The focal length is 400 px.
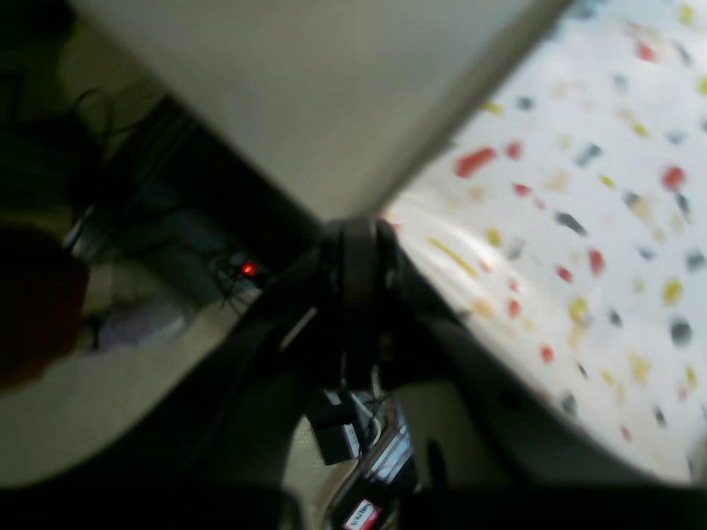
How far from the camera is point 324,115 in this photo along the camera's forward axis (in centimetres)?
18.3

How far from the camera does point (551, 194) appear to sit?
195 millimetres

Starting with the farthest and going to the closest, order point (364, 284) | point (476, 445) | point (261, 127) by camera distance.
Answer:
point (261, 127) → point (364, 284) → point (476, 445)

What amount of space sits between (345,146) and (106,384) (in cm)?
98.3

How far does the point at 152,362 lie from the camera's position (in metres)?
0.925

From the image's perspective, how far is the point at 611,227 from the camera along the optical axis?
20.1cm

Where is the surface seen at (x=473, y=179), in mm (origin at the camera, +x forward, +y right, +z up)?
(183, 55, 39)

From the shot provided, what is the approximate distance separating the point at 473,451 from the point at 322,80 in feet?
0.552

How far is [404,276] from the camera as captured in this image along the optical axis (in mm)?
94

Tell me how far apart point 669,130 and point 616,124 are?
0.031 m

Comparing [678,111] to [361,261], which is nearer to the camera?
[361,261]

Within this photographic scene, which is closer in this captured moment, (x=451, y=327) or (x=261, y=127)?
(x=451, y=327)

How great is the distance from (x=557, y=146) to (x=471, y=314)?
0.304ft

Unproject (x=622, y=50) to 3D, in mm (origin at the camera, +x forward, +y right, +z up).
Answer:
(192, 130, 104)

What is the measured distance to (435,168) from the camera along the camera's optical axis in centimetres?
17.7

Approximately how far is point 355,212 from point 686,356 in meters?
0.193

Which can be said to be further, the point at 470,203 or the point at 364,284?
the point at 470,203

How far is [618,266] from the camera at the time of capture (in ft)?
0.665

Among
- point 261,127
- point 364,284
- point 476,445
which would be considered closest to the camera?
point 476,445

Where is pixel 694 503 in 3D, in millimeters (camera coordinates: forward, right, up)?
(39, 34, -24)

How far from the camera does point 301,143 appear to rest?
0.182 metres

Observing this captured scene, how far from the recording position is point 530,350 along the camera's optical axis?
0.625ft

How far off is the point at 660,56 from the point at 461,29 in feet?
0.338
